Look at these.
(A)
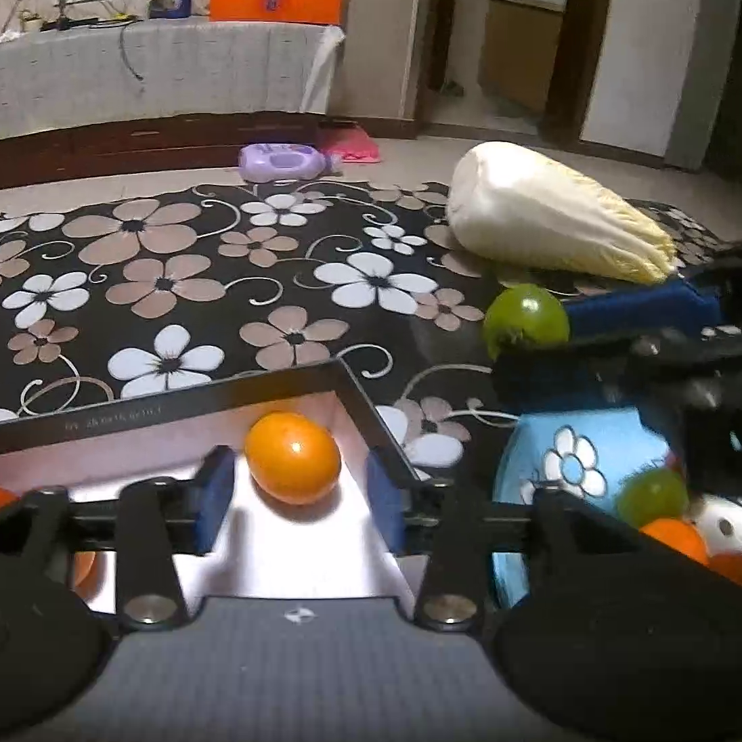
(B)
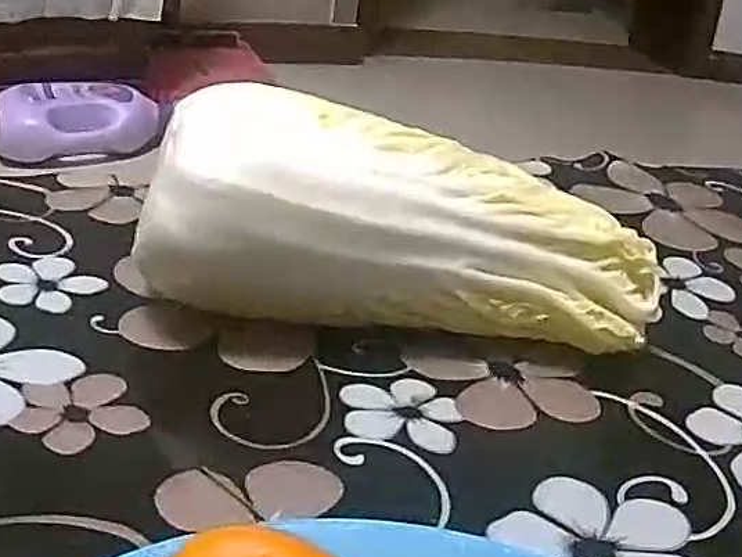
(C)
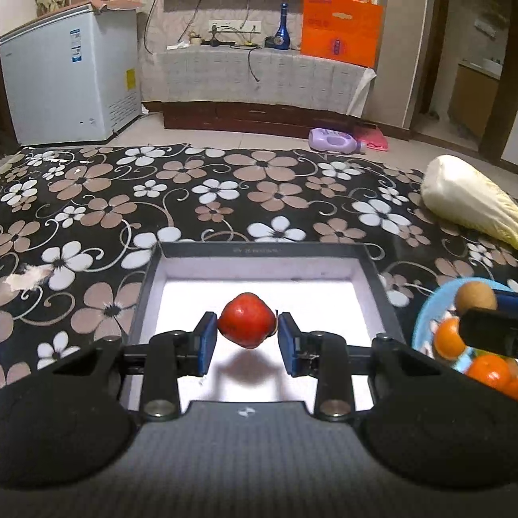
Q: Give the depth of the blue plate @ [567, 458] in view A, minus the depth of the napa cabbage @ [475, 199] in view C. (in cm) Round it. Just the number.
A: -10
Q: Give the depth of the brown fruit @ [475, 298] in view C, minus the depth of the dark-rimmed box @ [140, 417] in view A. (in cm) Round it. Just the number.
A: -7
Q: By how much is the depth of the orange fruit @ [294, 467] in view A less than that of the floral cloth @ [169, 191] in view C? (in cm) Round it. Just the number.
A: 20
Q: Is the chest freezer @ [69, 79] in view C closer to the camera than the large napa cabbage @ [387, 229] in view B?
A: No
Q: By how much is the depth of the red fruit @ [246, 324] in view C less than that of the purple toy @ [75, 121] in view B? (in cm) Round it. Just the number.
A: 144
